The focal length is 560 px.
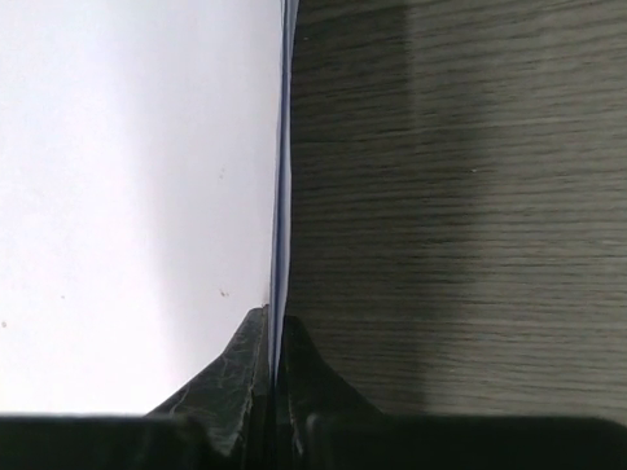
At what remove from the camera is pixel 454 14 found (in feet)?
0.457

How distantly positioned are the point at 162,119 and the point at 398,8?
0.254ft

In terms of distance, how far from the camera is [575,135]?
137mm

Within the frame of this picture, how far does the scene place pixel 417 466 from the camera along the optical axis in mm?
32

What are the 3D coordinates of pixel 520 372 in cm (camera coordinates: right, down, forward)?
(5.7, 3.8, 15.7)

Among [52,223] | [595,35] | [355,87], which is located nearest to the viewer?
[595,35]

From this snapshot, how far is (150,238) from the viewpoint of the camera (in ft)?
0.615

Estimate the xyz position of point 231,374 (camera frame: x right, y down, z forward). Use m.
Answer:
(-0.014, 0.024, 0.096)

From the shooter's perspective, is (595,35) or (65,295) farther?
(65,295)

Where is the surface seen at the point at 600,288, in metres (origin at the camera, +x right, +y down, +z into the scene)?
(0.072, 0.014, 0.144)

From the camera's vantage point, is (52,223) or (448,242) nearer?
(448,242)

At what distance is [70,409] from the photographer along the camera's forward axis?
0.225 metres

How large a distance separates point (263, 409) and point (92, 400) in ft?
0.536

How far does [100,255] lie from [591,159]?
0.514 feet

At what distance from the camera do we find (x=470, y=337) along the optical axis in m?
0.159

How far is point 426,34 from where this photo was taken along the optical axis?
142 mm

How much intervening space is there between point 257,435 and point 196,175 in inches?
4.55

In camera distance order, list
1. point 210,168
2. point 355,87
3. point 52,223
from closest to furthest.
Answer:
point 355,87 < point 210,168 < point 52,223

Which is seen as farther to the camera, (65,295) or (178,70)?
(65,295)

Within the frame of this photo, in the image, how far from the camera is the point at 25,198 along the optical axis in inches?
7.95

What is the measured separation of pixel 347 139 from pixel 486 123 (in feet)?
0.118

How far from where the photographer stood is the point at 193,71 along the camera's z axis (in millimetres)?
166

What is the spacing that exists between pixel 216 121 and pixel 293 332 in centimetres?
7.4
